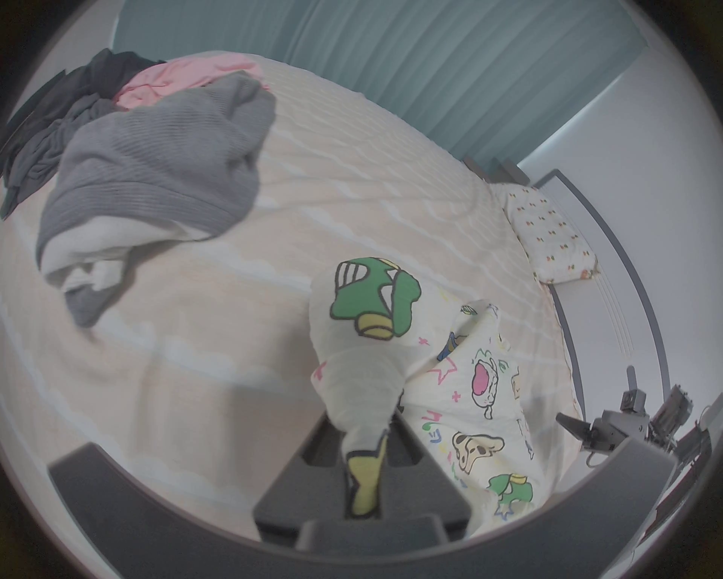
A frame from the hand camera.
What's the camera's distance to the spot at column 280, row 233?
6.4 inches

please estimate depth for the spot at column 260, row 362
4.5 inches

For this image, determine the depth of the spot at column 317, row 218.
7.4 inches

